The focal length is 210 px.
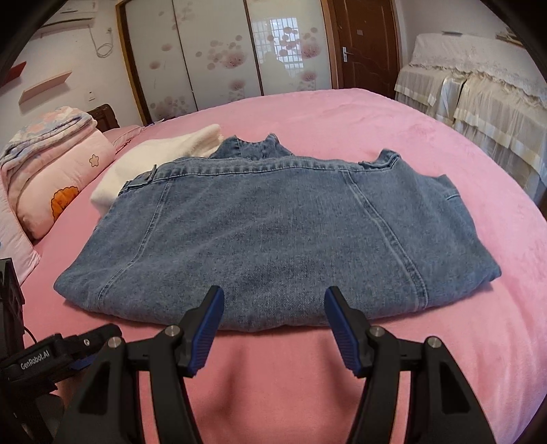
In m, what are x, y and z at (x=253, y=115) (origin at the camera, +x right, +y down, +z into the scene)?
(-0.080, -0.472, 0.727)

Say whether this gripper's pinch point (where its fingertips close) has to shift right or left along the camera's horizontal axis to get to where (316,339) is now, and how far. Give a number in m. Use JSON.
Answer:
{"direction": "right", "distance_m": 0.031}

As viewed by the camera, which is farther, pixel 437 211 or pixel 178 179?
pixel 178 179

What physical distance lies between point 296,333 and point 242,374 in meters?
0.05

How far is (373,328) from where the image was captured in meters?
0.07

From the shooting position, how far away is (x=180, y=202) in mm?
280

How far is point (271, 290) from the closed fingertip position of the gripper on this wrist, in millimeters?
37

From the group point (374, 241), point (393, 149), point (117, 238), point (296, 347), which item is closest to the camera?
point (296, 347)

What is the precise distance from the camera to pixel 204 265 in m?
0.19

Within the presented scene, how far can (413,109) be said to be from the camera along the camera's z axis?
61.0 cm

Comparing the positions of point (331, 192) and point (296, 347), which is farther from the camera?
point (331, 192)

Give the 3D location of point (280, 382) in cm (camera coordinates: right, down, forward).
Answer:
(0.5, 10.6, 12.5)

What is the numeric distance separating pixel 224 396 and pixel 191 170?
0.999 ft

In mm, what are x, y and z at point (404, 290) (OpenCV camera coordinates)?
(112, 46, 150)

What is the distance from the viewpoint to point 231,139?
0.36 meters

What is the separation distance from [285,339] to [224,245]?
0.379 ft

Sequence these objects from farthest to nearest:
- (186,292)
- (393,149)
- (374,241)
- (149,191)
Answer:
1. (393,149)
2. (149,191)
3. (374,241)
4. (186,292)

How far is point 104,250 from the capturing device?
25.0cm

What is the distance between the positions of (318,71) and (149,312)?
7.181 ft

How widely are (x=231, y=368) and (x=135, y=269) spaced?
162 mm

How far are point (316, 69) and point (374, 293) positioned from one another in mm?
2132

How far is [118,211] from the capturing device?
300 millimetres

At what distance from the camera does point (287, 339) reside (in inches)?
5.86

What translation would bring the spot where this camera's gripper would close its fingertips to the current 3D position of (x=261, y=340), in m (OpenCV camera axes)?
(-0.012, 0.046, 0.022)

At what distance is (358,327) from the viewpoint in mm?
77

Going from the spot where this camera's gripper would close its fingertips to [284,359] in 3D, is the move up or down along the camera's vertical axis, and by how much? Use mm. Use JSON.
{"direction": "down", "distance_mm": 56}
